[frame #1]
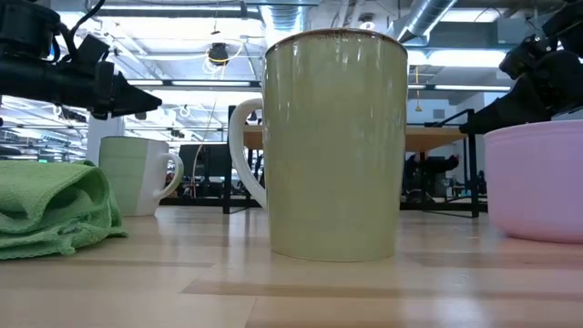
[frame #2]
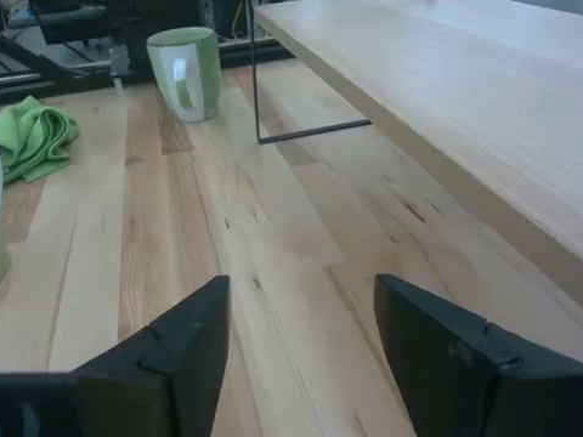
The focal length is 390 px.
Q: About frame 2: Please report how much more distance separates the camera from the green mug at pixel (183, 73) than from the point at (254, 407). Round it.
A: about 0.23 metres
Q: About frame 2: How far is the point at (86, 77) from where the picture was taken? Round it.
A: about 0.65 metres
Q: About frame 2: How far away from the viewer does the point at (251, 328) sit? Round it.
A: about 0.27 metres
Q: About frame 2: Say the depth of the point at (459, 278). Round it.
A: about 0.30 metres
